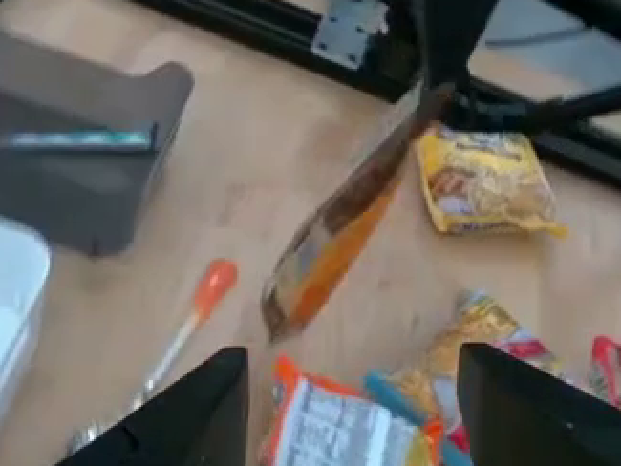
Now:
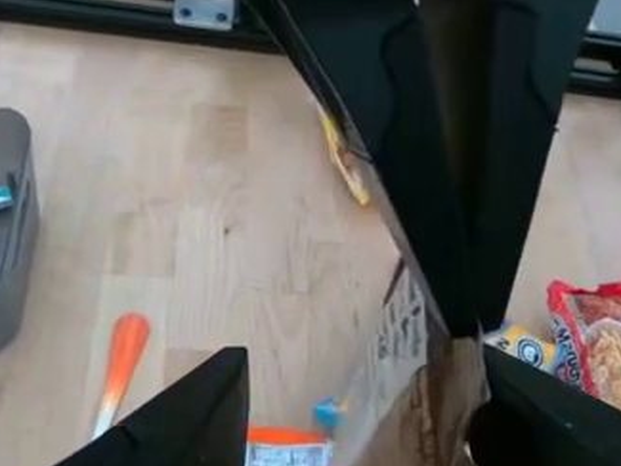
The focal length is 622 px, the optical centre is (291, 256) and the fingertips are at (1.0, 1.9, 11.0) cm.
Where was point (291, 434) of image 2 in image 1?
[344, 387]
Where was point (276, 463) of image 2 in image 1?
[329, 402]
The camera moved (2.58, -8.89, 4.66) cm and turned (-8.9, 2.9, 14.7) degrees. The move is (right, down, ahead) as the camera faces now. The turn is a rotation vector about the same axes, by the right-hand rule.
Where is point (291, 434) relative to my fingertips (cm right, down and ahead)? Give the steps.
Same point in image 1: (344, 387)
Lens distortion: small
Without the rotation = (344, 387) rotated by (8.9, -2.9, -14.7) degrees = (331, 276)
Parallax in y = 276 - 434 = -158 px
Pixels from centre = 276 - 256 = 20 px
Depth = (focal length · move down - pixels from centre · move ahead) / parallax = (622 · (-8.89) - 20 · 4.66) / (-158) = (-5529.58 - 93.2) / (-158) = -5622.78 / (-158) = 35.6 cm
Right of the camera = (x - centre x) · depth / focal length = (291 - 291) · 35.6 / 622 = 0.0 cm
Down from the camera = (y - centre y) · depth / focal length = (434 - 256) · 35.6 / 622 = 10.2 cm
Offset = (right, down, depth) - fingertips = (0.0, 10.2, 35.6) - (1.0, 1.9, 11.0) = (-1.0, 8.3, 24.6) cm
Would the fingertips close on that exact spot? no
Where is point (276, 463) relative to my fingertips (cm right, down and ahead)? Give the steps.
Same point in image 1: (329, 402)
Lens distortion: small
Without the rotation = (329, 402) rotated by (8.9, -2.9, -14.7) degrees = (320, 294)
Parallax in y = 294 - 463 = -169 px
Pixels from centre = 294 - 256 = 38 px
Depth = (focal length · move down - pixels from centre · move ahead) / parallax = (622 · (-8.89) - 38 · 4.66) / (-169) = (-5529.58 - 177.08) / (-169) = -5706.66 / (-169) = 33.8 cm
Right of the camera = (x - centre x) · depth / focal length = (276 - 291) · 33.8 / 622 = -0.8 cm
Down from the camera = (y - centre y) · depth / focal length = (463 - 256) · 33.8 / 622 = 11.2 cm
Offset = (right, down, depth) - fingertips = (-0.8, 11.2, 33.8) - (1.0, 1.9, 11.0) = (-1.8, 9.3, 22.8) cm
Would the fingertips close on that exact spot? no
